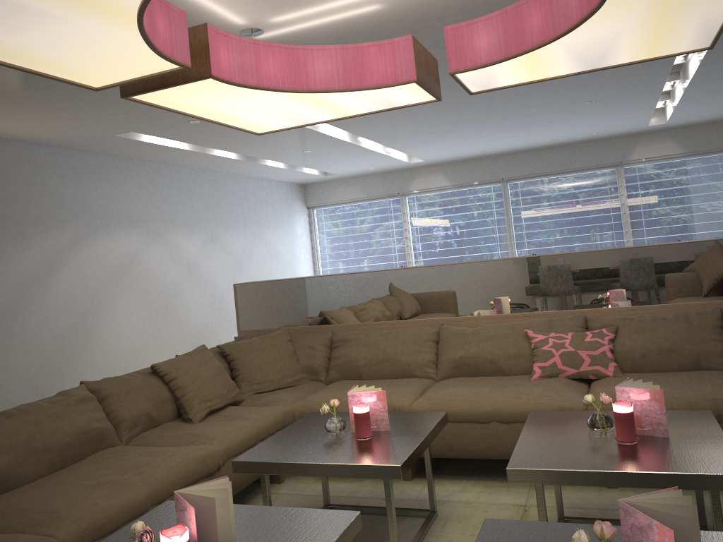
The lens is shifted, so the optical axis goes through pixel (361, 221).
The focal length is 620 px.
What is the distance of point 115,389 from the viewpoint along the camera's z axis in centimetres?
288

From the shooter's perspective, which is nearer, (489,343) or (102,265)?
(489,343)

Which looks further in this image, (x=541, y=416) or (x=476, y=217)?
(x=476, y=217)

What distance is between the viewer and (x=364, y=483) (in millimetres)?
3061

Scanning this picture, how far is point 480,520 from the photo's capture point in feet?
8.28

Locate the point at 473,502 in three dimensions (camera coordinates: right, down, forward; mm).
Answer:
(486, 1218, 2712)

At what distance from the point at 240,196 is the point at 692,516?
336 inches

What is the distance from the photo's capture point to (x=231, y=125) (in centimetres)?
346

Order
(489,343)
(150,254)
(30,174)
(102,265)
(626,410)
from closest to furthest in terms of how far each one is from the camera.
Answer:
1. (626,410)
2. (489,343)
3. (30,174)
4. (102,265)
5. (150,254)

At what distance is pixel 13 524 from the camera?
1.97 metres

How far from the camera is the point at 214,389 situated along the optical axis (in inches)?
125

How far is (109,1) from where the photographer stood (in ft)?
5.82

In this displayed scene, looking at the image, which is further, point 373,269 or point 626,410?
point 373,269

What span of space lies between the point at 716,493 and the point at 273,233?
8698mm

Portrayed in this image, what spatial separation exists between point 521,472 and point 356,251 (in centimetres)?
925

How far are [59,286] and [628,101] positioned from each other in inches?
246

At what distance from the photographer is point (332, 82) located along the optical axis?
2.95 m

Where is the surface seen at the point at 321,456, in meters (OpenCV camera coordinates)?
(-0.14, 0.84, 2.24)

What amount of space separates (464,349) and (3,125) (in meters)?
4.26

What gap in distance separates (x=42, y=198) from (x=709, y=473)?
19.6ft

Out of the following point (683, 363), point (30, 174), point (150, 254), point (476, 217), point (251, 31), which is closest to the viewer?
point (683, 363)

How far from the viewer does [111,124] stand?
18.2ft

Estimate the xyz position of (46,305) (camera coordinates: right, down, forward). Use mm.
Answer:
(-2988, 797, 5917)
